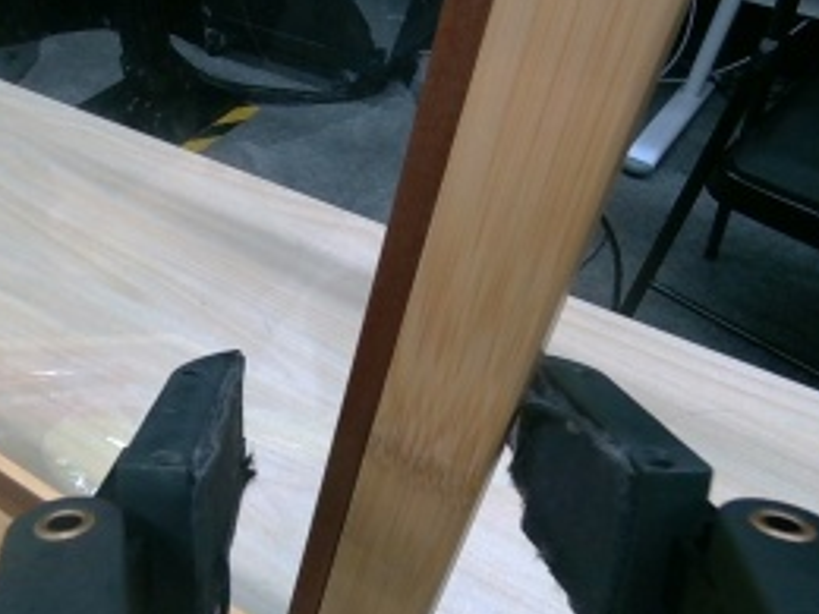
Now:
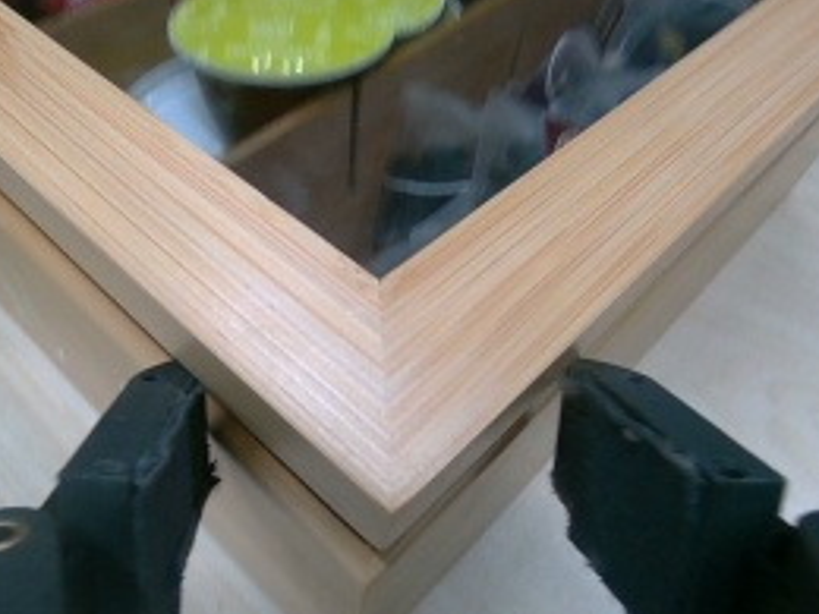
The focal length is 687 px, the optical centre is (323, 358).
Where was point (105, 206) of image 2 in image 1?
out of view
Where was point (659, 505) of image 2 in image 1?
on the gripper
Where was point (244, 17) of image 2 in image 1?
out of view
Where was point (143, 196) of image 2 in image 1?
out of view
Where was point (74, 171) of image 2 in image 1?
out of view
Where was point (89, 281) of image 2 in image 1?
out of view
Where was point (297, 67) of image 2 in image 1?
out of view
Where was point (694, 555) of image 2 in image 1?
on the gripper
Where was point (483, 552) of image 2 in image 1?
out of view
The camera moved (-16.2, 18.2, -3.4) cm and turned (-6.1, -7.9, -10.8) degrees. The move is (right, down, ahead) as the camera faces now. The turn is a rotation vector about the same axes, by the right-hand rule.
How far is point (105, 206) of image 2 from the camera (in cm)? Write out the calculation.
In image 1: out of view, so can't triangulate
Depth by eye ≈ 9.2 cm
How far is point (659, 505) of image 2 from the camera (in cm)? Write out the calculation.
In image 1: it moves with the camera, so can't triangulate
Depth by eye ≈ 7.3 cm
